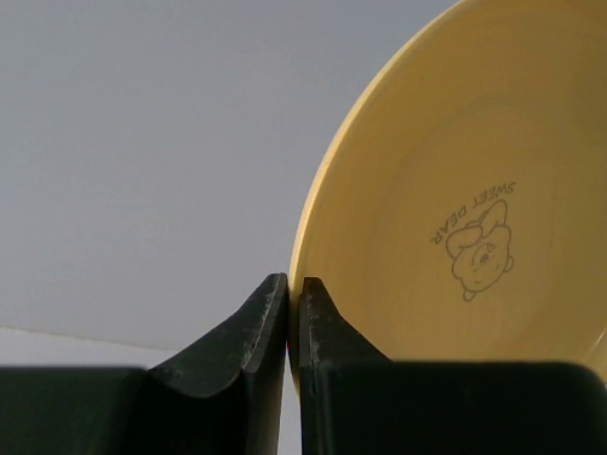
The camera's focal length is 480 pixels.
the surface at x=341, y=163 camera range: 0.130 m.
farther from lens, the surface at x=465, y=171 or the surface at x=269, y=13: The surface at x=269, y=13.
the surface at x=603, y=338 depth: 0.214 m.
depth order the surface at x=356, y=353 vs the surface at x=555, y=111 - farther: The surface at x=555, y=111.
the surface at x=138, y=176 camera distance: 0.522 m.
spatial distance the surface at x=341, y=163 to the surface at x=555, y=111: 0.097 m.
